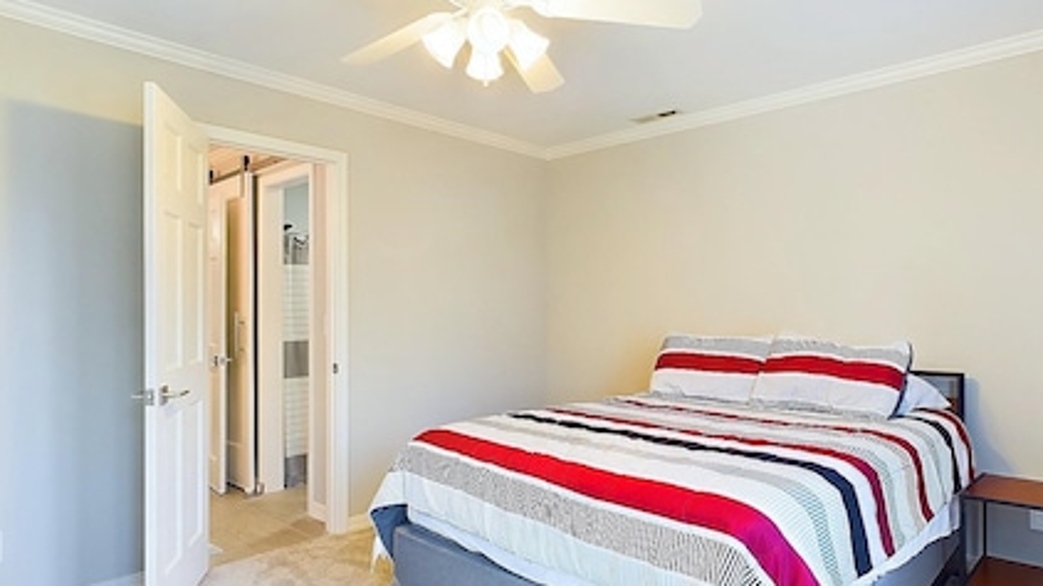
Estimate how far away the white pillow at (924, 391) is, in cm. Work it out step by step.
Endpoints: (898, 406), (951, 406)
True size ≈ 23.6 cm
Size in pixels = 951 - 898 = 53 px
Focal length ≈ 690 px
Depth = focal length · true size / size in pixels = 690 · 23.6 / 53 = 307.2 cm
